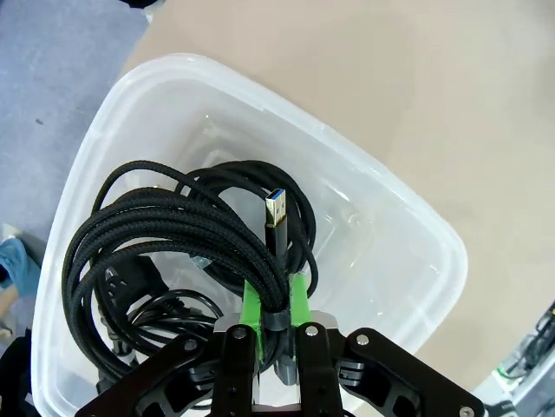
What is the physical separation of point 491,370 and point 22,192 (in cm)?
169.5

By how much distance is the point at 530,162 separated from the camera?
0.256 meters

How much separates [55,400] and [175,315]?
15.6cm

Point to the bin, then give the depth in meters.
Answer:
[381, 234], 0.272 meters

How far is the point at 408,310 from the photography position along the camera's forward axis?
0.586ft

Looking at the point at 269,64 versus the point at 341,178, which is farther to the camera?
the point at 341,178

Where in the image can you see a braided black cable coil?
[173, 226]

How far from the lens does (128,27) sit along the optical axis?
92.5cm

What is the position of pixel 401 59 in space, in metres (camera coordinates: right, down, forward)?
(0.102, -0.127, 0.222)

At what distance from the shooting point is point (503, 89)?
230mm

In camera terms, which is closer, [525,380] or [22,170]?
[525,380]

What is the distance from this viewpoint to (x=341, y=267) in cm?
27.9

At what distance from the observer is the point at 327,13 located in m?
0.208

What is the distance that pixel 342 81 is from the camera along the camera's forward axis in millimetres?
227

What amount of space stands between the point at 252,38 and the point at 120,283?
0.207 meters

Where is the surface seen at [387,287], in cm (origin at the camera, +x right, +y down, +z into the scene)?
(10.9, 7.2, 29.1)

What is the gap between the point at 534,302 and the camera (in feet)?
1.060

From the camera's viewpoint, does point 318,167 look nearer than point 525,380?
Yes

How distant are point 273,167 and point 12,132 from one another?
144.7 cm
